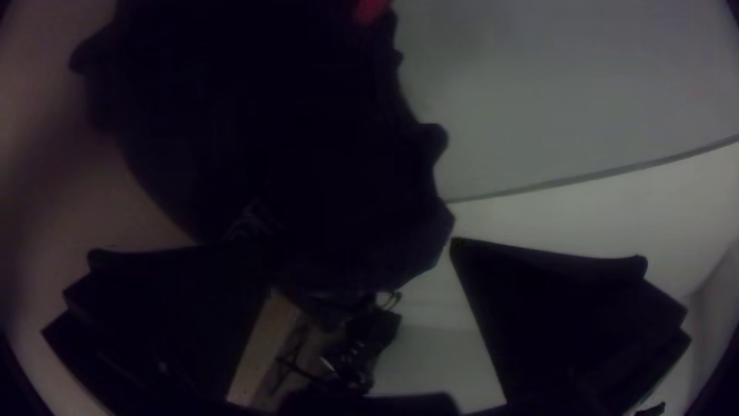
> Estimate the distance from the camera to the dark cloth at 292,154. Answer in cm.
about 14.5 centimeters
> Looking at this photo, what's the depth of the spot at pixel 457,65 (cm)?
about 45.1 centimeters
> Estimate depth: the spot at pixel 556,149. Answer in cm.
about 46.8 centimeters
